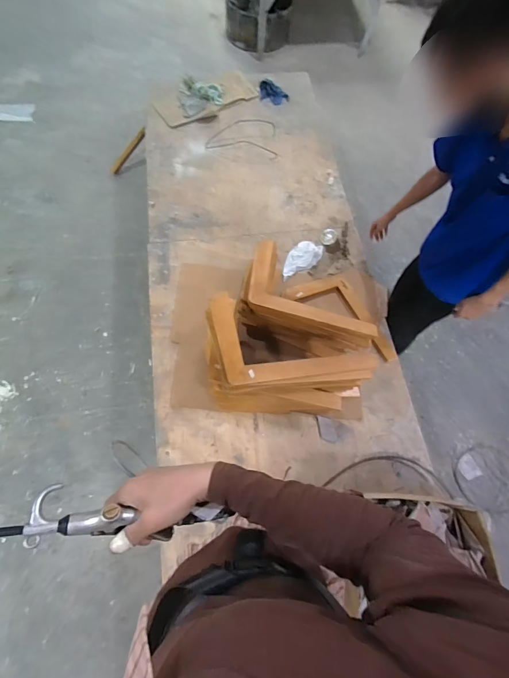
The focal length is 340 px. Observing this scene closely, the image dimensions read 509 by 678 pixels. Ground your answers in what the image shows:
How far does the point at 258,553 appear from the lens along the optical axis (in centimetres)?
38.7

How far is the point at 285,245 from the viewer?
1584mm

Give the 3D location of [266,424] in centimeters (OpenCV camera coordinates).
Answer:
(4.4, 32.1, 128.3)

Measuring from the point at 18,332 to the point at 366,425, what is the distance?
180.5 centimetres

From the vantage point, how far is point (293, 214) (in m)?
1.631

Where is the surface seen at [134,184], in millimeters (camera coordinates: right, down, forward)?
(-765, -983, 2181)

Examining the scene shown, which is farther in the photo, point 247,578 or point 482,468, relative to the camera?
point 482,468

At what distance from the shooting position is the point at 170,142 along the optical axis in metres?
1.744

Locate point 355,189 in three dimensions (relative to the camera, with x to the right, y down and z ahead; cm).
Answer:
(67.4, -99.9, 228.2)

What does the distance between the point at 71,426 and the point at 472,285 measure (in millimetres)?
1787

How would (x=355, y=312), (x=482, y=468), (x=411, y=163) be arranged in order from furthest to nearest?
(x=411, y=163) > (x=482, y=468) > (x=355, y=312)

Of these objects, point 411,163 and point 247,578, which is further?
point 411,163

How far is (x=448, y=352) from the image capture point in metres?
1.837

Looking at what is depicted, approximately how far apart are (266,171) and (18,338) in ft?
5.119

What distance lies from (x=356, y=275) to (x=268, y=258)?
49.7cm

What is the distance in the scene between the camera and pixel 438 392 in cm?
177.7

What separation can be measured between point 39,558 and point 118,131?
2.527 meters

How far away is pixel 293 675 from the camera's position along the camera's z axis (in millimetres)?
169

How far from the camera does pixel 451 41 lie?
2.390ft

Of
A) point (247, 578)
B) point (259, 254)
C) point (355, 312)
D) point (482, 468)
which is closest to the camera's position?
point (247, 578)

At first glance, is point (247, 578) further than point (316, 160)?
No

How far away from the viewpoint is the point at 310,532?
1.127 feet

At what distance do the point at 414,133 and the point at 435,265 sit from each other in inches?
44.14
